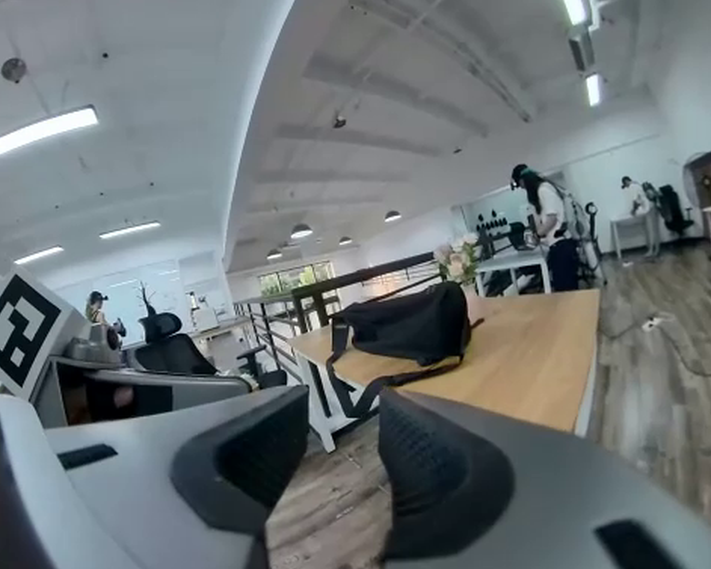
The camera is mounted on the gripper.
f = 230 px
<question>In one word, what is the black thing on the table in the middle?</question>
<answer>Bag</answer>
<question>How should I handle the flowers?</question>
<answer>Hold them gently from below so the petals aren't crushed.</answer>
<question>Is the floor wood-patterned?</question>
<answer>Yes, it has a wood-plank look.</answer>
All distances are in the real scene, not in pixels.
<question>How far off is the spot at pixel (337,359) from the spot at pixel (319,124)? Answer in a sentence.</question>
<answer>The estimated distance from the spot at pixel (337,359) to the spot at pixel (319,124) is 4035 mm.</answer>
